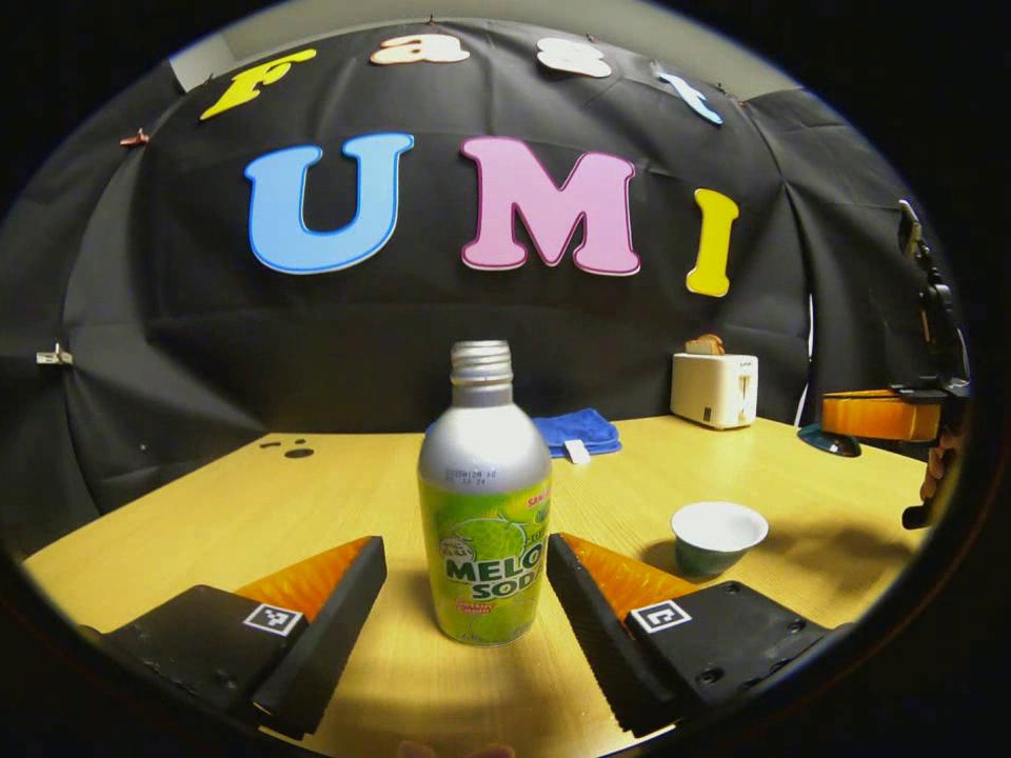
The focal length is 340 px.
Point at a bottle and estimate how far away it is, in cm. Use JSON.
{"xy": [486, 466], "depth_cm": 13.2}
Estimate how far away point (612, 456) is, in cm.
47.1
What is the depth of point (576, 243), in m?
0.509
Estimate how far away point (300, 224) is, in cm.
44.5
